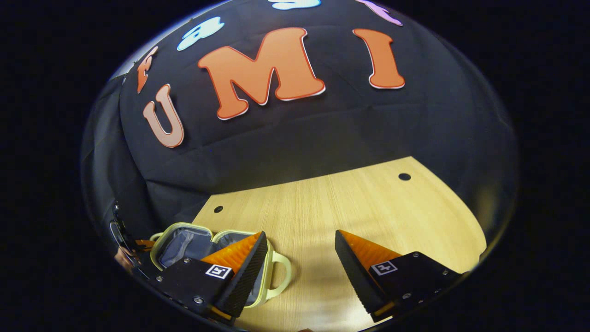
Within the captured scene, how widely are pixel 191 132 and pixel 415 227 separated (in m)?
0.819

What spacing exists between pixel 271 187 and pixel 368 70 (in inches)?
25.11

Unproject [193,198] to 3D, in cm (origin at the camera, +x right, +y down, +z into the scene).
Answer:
(-57.0, 17.5, 65.6)

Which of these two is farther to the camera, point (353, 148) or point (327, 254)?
point (353, 148)

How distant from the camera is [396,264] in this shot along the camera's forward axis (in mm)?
60

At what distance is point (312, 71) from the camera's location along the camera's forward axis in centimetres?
32.4

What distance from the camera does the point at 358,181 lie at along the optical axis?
53.7 centimetres

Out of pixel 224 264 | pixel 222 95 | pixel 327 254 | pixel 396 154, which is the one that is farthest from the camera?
pixel 396 154

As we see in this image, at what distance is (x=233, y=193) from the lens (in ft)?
2.187

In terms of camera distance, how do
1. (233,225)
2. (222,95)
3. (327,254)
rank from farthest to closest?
(233,225) > (222,95) > (327,254)

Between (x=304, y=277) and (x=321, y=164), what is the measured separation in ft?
1.455

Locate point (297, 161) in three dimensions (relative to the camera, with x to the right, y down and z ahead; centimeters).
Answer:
(0.6, -3.8, 55.1)

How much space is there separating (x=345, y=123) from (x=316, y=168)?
229 mm

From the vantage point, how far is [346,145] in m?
0.507

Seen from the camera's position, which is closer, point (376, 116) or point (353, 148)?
point (376, 116)

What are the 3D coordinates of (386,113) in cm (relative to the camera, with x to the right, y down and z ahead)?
(31.2, -22.7, 40.9)

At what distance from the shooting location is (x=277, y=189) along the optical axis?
0.620 m

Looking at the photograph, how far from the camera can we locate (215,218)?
1.743ft

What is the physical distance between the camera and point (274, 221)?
46.8cm

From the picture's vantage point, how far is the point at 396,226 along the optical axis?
318mm

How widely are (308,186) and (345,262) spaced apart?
49.3cm

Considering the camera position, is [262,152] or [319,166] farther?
[319,166]

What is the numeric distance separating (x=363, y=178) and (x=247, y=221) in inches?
19.08
